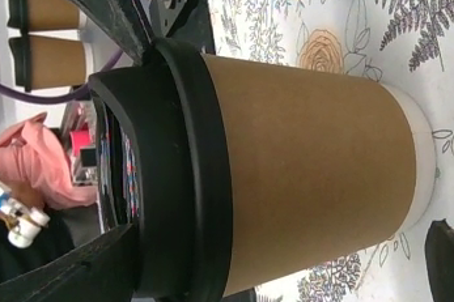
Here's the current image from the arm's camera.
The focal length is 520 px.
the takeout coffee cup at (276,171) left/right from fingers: 2mm to the left
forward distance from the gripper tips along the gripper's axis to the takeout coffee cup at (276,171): 10mm
